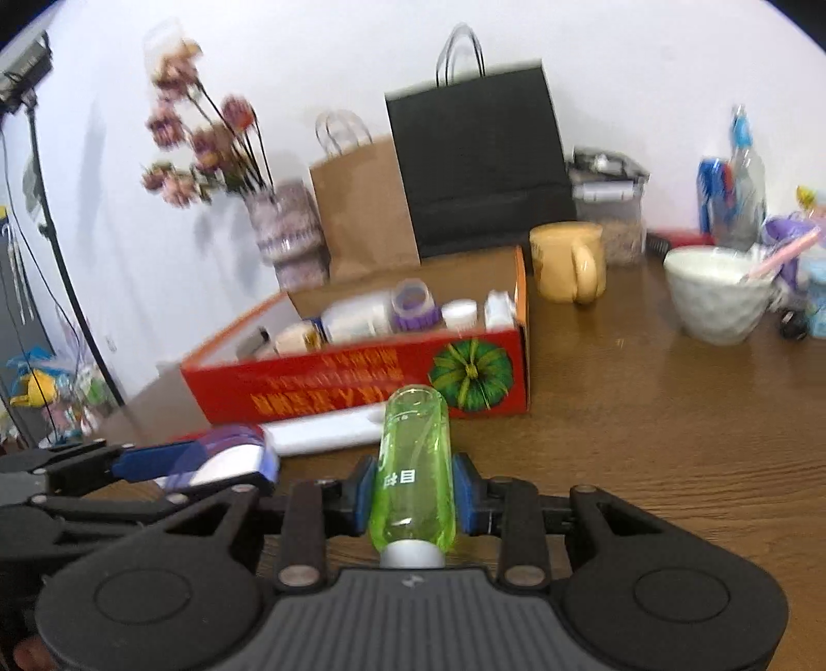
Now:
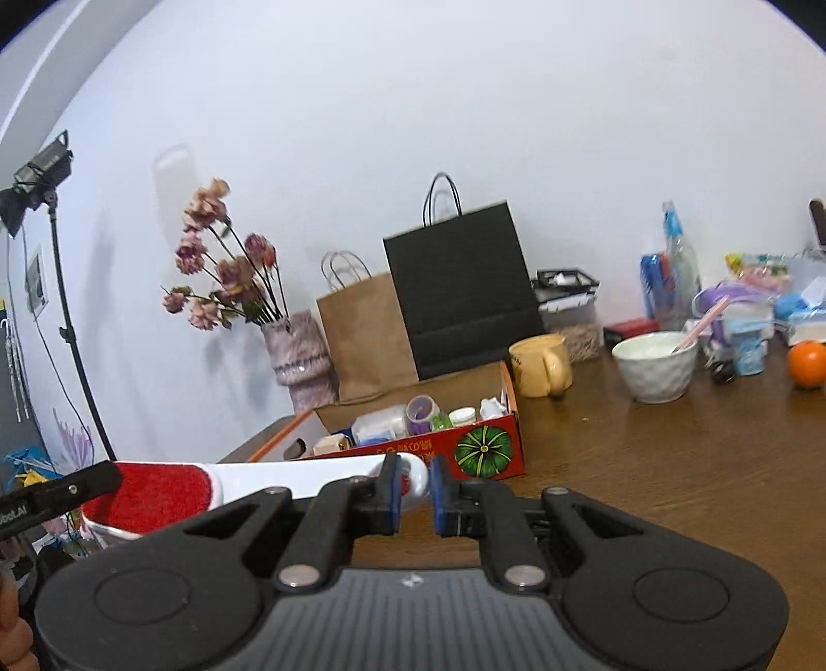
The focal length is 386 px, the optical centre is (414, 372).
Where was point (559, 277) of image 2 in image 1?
[600, 160]
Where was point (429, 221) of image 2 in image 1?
[444, 80]
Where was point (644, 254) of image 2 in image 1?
[704, 156]
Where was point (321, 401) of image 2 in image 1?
[309, 280]
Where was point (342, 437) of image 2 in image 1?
[311, 330]
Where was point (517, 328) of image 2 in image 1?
[543, 210]
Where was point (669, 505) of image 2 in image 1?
[719, 520]
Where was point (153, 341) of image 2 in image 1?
[142, 223]
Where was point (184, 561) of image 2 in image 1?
on the gripper
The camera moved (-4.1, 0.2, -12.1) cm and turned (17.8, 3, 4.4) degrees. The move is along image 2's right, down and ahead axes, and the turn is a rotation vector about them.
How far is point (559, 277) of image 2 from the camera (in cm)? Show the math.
Match in image 1: (600, 160)
Lens distortion: too large to triangulate
Depth ~ 67.6 cm
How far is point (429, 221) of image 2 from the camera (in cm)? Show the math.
Match in image 1: (444, 80)
Lens distortion: too large to triangulate
Depth ~ 77.1 cm
